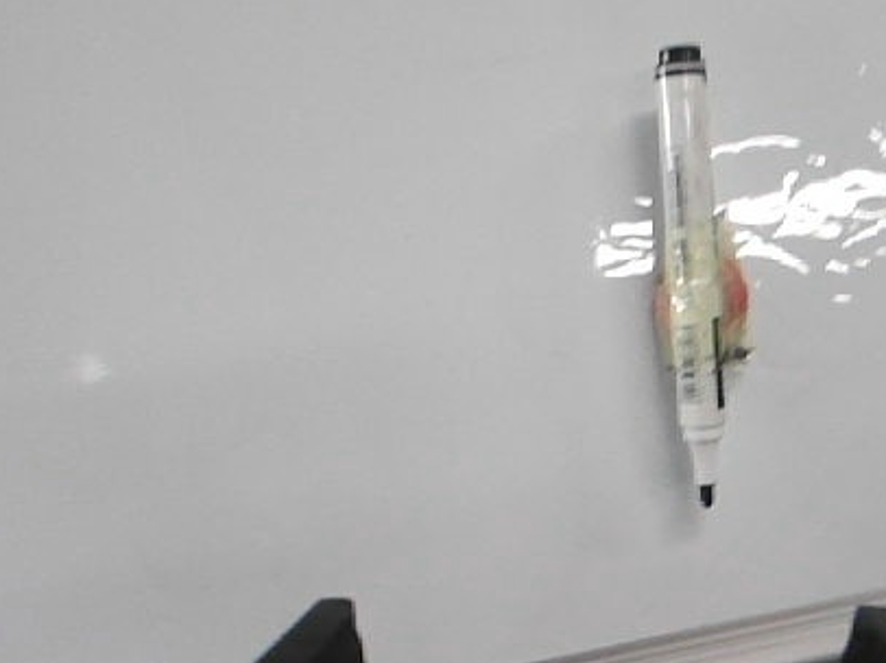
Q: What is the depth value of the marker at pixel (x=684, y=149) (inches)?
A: 12.5 in
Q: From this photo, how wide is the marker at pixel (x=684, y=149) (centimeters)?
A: 1.7 cm
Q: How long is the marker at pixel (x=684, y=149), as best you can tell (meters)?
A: 0.139 m
